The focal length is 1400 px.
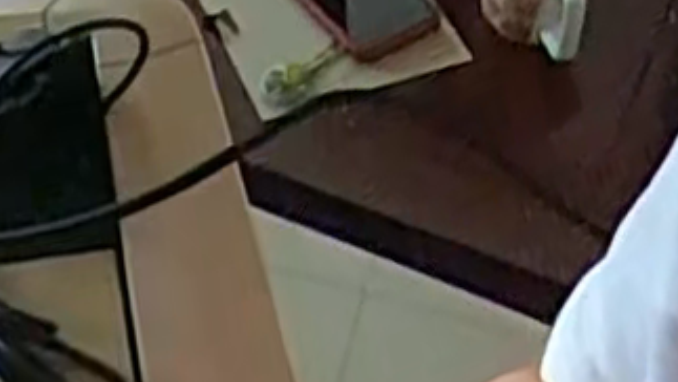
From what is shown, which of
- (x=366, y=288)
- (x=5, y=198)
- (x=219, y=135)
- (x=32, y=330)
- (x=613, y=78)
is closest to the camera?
(x=32, y=330)

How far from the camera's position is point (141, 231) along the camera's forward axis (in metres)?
0.484

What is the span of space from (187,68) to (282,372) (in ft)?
0.532

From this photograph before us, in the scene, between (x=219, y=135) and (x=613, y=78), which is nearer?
(x=219, y=135)

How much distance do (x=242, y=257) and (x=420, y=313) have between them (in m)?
0.930

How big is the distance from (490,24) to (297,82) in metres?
0.172

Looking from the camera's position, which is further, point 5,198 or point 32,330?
point 5,198

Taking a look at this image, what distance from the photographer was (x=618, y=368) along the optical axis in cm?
38.7

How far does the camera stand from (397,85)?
3.382 ft

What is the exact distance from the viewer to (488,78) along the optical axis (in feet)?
3.564

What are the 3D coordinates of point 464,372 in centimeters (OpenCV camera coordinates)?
(12.8, 18.5, 146.2)

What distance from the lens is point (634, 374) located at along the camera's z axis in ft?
1.242

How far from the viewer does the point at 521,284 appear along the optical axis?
984mm

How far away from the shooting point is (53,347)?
47.4cm

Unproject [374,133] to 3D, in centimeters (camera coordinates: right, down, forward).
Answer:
(2.6, -4.3, 105.3)

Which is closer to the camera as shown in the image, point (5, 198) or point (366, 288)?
point (5, 198)

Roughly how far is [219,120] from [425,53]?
432mm

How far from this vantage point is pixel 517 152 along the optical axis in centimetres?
114.7

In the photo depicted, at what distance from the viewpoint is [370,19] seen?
102.5cm

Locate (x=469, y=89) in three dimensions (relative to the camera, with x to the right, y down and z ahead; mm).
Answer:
(99, -78, 1084)

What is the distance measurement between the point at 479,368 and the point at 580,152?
1.197ft

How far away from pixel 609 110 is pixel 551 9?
0.705ft

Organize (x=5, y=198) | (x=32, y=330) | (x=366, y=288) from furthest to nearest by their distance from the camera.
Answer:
1. (x=366, y=288)
2. (x=5, y=198)
3. (x=32, y=330)
